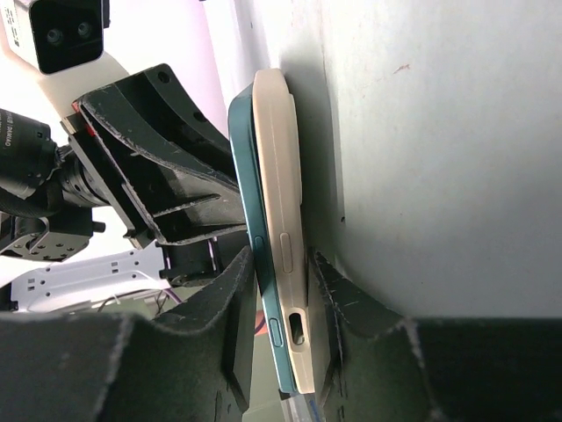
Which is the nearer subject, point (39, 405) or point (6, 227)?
point (39, 405)

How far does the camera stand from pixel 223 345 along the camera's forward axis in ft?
0.224

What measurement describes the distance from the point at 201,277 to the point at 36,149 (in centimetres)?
30.3

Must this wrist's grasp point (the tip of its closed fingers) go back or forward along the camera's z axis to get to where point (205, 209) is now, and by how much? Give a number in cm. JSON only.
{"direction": "forward", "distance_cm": 6.1}

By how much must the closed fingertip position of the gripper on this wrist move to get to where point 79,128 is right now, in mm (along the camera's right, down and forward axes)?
(-116, -65, 44)

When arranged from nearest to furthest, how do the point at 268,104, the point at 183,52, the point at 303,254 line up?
1. the point at 268,104
2. the point at 303,254
3. the point at 183,52

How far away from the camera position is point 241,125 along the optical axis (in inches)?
4.61

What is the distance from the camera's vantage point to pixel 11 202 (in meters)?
0.244

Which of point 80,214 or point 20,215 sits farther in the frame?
point 80,214

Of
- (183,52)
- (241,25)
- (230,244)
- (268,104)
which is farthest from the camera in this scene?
(183,52)

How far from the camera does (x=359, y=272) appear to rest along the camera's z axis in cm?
11.9

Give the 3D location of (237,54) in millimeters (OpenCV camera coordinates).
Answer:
(-43, -144, 312)

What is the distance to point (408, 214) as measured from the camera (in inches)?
2.98

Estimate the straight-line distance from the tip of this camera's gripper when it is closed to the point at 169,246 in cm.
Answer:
39.2

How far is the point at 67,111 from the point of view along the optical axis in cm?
19.3

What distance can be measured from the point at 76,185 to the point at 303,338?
0.203m

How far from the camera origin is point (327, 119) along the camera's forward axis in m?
0.114

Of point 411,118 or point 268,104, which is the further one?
point 268,104

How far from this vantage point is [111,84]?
19.2 centimetres

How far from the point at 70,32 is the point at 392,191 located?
200 millimetres

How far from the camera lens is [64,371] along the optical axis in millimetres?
31

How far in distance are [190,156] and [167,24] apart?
1.849ft

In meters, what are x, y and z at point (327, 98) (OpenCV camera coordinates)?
(0.014, -0.036, 0.109)

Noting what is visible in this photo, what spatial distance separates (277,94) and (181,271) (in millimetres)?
420

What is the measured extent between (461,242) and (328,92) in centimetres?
6.6

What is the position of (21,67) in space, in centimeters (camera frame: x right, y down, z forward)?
(-14.3, -7.9, 18.5)

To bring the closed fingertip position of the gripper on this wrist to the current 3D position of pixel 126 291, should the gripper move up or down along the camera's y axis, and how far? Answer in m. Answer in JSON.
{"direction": "down", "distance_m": 0.096}
